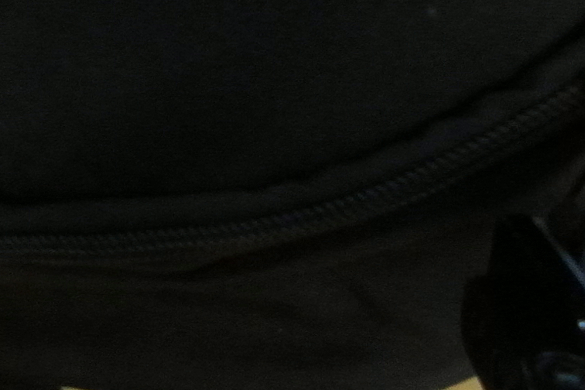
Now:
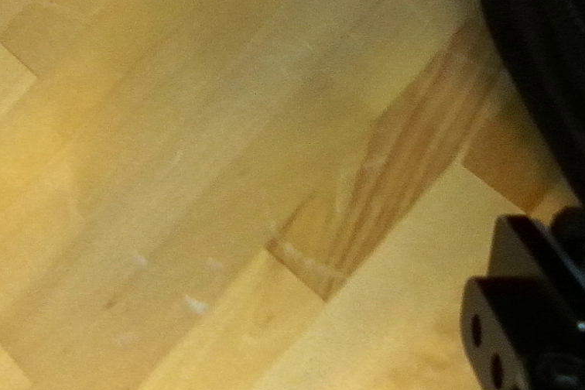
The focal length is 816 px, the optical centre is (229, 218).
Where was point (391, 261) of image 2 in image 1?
out of view
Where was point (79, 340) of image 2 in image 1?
out of view
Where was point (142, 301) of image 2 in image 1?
out of view
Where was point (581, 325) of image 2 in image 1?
on the gripper
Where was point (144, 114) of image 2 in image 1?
out of view
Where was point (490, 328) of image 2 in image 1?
on the gripper
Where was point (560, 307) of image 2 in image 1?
on the gripper
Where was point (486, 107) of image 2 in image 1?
out of view
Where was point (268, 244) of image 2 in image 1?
out of view
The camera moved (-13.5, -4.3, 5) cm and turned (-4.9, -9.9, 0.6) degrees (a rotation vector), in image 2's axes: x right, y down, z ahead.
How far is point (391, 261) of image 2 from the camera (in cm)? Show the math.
In image 1: out of view, so can't triangulate
Depth by eye: about 25.5 cm
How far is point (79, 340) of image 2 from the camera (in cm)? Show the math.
In image 1: out of view, so can't triangulate
Depth by eye: about 27.6 cm
